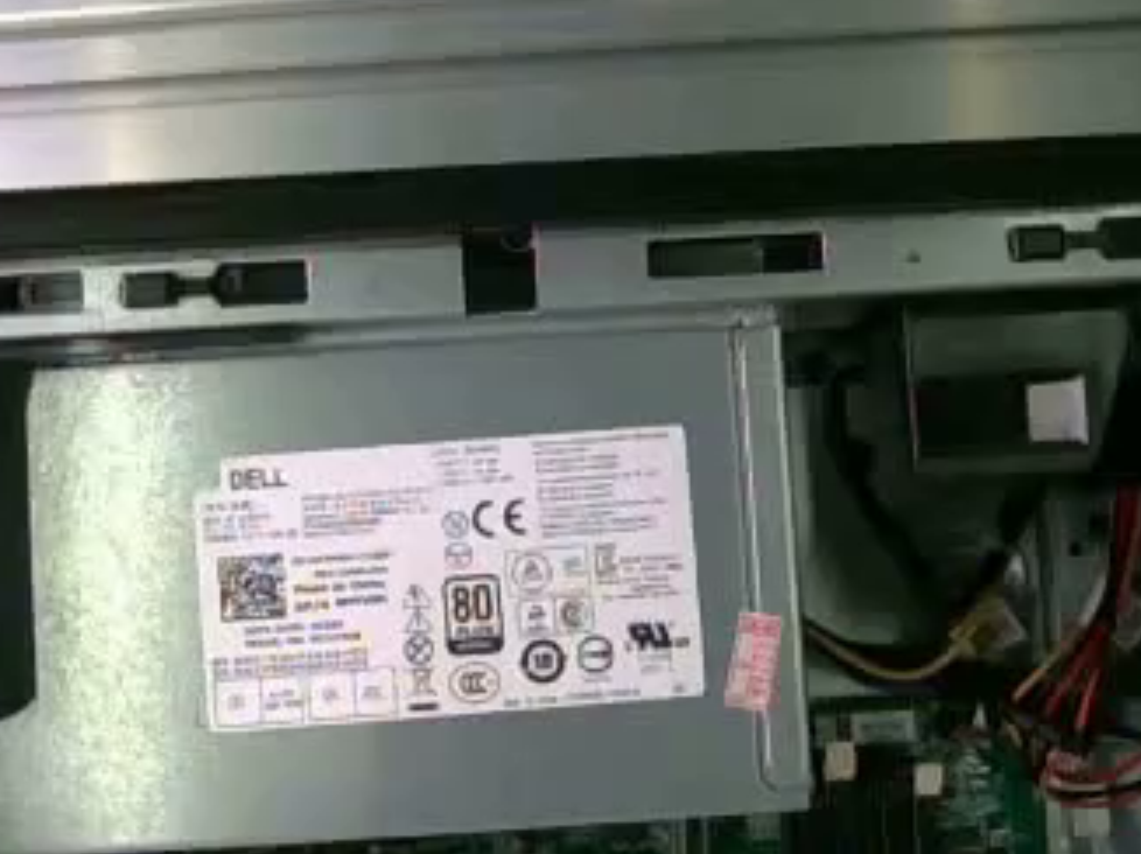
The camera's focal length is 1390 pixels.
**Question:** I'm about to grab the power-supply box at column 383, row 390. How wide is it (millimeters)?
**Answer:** 76 mm

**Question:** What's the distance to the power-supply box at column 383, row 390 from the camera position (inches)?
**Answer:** 8.5 in

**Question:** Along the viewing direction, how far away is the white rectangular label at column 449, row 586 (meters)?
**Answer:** 0.216 m

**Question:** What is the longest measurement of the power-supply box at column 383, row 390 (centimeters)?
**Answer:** 11.7 cm

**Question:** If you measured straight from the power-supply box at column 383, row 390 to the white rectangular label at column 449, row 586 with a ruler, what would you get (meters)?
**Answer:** 0.032 m

